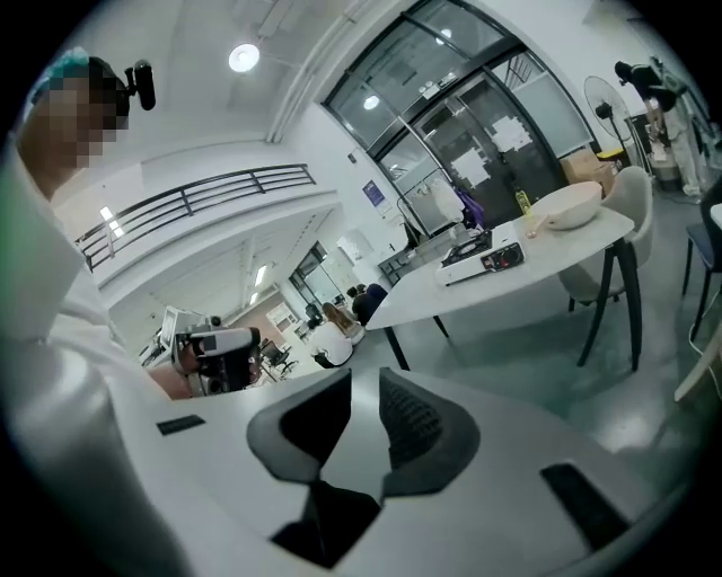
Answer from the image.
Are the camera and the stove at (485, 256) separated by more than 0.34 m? Yes
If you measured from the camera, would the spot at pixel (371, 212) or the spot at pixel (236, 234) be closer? Should be the spot at pixel (236, 234).
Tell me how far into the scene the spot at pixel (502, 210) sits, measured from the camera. Close to 2.24 m.
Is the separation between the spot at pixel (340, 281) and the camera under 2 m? No
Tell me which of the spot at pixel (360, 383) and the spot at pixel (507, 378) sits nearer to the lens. The spot at pixel (507, 378), I think.
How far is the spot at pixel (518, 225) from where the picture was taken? 0.66 m from the camera.
